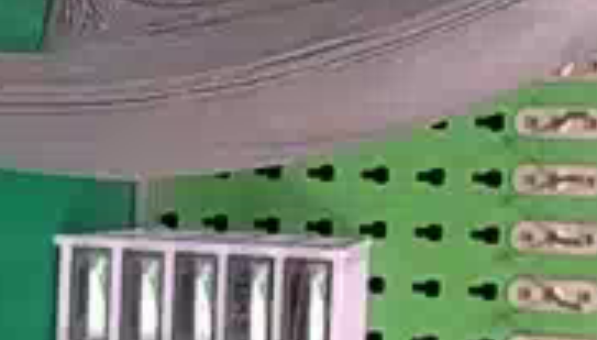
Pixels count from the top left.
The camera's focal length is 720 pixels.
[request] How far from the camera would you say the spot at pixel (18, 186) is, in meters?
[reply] The depth is 0.509 m.
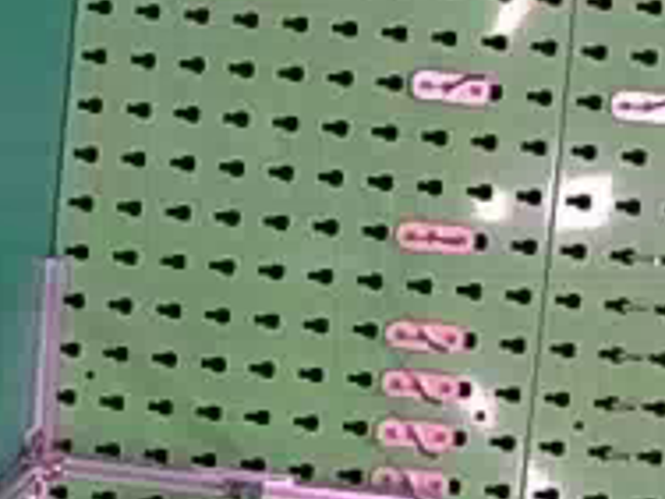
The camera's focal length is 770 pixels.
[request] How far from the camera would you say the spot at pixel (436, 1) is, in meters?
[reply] The depth is 0.764 m.
